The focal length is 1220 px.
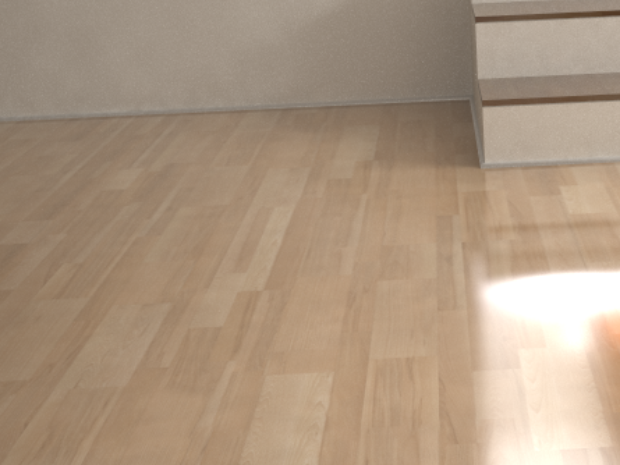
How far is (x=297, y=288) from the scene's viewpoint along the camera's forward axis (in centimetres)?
206

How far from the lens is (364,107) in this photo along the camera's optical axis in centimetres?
338

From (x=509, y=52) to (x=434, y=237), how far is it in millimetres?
776

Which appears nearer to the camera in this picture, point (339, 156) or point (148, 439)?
point (148, 439)

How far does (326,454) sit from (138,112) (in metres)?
2.12

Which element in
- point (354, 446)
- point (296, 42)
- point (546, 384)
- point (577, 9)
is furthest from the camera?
point (296, 42)

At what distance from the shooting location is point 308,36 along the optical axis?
3387mm

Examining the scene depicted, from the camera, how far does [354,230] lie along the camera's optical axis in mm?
2330

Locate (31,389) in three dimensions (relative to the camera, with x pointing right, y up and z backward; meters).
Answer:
(-0.37, -0.20, -1.78)

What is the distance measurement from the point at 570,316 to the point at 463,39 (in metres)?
1.64

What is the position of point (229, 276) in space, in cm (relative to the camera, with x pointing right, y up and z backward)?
(-13, -7, -215)

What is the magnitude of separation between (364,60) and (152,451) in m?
1.99

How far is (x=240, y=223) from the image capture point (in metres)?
2.43

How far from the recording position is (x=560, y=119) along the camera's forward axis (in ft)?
8.65

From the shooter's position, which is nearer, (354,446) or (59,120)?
(354,446)

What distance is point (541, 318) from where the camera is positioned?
1851mm

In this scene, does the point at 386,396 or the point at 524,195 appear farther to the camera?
the point at 524,195

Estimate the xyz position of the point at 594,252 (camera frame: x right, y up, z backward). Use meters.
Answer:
(0.49, -0.04, -2.10)

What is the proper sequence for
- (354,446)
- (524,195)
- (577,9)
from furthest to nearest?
(577,9), (524,195), (354,446)

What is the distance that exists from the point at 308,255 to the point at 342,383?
0.54 metres

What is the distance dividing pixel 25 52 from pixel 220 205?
1185 millimetres

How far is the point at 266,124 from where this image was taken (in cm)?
326

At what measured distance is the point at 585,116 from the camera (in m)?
2.63
